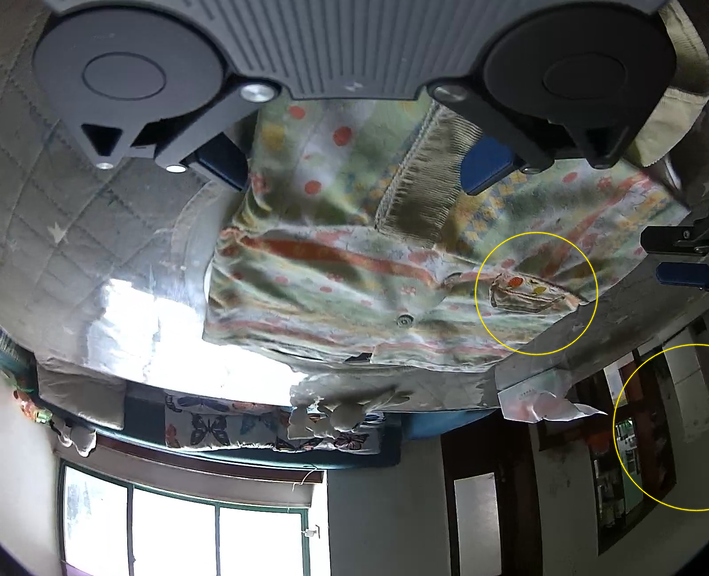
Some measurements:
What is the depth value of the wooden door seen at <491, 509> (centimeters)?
about 198.3 centimetres
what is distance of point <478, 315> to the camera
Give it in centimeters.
about 28.2 centimetres
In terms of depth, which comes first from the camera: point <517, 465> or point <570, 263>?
point <570, 263>
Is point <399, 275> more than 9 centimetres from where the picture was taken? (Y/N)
Y
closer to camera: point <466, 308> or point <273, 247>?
point <273, 247>
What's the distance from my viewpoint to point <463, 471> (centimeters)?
about 202.4 centimetres
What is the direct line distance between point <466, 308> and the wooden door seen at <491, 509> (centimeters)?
about 276.8 centimetres
